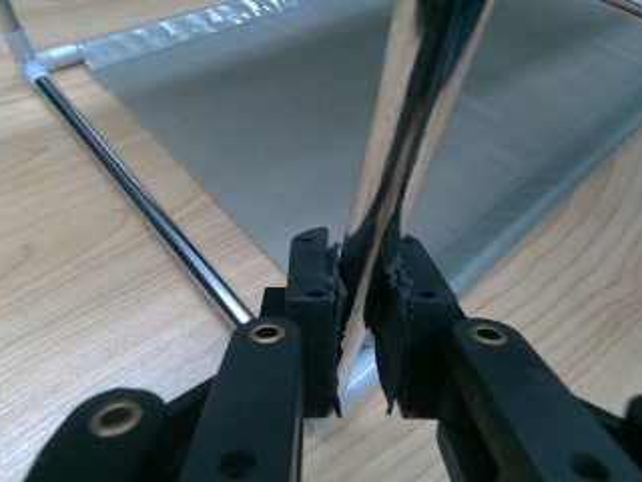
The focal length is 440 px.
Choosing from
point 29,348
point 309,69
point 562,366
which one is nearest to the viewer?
point 29,348

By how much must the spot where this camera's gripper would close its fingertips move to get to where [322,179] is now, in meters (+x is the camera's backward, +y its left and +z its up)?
(-0.115, 0.006, 0.040)

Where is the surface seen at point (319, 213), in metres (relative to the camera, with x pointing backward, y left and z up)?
(-0.214, 0.001, 0.013)

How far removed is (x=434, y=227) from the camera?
21.8cm

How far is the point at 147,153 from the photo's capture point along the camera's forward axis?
0.738 feet

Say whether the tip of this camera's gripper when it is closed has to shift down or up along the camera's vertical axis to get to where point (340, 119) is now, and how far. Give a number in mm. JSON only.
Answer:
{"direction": "up", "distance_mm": 80}

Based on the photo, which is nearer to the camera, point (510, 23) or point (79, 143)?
point (79, 143)

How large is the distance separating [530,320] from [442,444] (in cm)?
13.5

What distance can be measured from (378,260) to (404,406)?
0.028 meters

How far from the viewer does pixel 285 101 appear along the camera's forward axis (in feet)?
0.872

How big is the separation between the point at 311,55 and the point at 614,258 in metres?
0.221

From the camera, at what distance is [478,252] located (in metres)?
0.211

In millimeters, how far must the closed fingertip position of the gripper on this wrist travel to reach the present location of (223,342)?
76

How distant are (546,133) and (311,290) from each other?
25.7 centimetres

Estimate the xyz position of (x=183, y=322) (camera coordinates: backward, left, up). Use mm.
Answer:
(-171, 54, -32)

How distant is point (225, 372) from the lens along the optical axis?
63 mm

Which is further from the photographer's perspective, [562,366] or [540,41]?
[540,41]

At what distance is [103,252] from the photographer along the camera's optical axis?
186 mm

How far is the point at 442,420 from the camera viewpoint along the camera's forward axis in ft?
0.251

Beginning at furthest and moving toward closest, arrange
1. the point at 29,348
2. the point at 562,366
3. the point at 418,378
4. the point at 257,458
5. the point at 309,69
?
the point at 309,69
the point at 562,366
the point at 29,348
the point at 418,378
the point at 257,458

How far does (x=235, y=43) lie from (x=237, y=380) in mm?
291

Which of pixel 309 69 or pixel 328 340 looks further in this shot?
pixel 309 69

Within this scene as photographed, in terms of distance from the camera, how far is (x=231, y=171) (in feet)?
0.734

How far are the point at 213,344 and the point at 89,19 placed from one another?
27.1 centimetres

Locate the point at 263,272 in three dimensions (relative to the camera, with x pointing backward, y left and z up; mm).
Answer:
(-189, 25, -14)

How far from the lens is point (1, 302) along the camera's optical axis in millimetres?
166

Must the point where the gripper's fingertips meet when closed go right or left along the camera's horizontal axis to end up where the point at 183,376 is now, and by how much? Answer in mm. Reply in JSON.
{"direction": "left", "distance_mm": 57}
